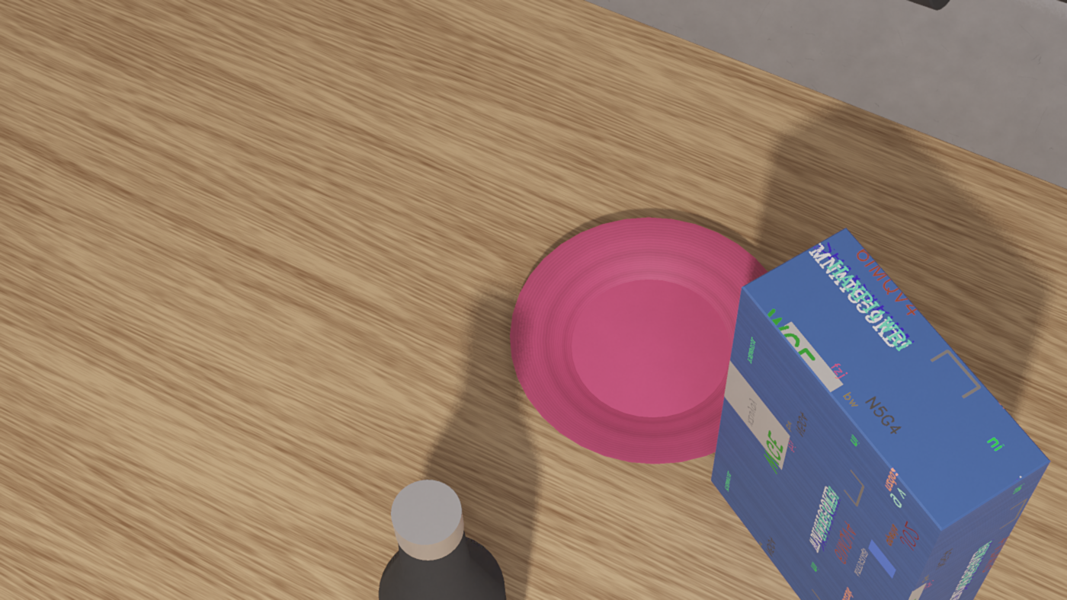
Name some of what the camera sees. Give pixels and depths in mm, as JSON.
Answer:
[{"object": "box", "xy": [864, 438], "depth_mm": 745}]

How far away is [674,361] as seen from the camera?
1.008 metres

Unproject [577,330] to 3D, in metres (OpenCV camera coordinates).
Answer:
(0.027, 0.018, 1.020)

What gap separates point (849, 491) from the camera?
31.16 inches

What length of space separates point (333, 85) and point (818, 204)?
33.0cm

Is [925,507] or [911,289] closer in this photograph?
[925,507]

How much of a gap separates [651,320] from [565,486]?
12.0 centimetres

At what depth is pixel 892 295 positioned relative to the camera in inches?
30.73

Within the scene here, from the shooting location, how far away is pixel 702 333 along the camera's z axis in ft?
3.337

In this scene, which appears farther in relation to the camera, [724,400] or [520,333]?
[520,333]

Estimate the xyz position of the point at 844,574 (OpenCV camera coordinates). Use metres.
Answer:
(0.157, 0.139, 0.851)

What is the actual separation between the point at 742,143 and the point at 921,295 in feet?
0.507

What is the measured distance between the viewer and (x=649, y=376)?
1.003 metres

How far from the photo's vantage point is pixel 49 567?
95.4 cm

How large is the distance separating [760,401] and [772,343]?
0.197 ft

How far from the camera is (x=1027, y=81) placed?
1901 millimetres

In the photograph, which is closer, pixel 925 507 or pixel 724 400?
pixel 925 507

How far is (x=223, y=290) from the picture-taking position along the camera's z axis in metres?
1.046
